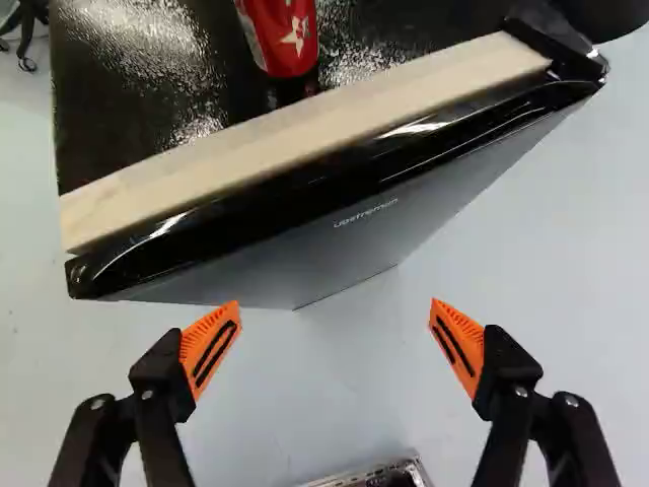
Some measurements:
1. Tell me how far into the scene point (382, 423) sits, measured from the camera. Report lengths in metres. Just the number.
0.834
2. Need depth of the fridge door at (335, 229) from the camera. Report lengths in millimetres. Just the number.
248
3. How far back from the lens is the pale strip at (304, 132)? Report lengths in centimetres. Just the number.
19.1
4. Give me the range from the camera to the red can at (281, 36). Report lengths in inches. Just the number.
6.8
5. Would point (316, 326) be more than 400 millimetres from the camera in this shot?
yes
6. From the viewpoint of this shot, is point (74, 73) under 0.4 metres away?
yes
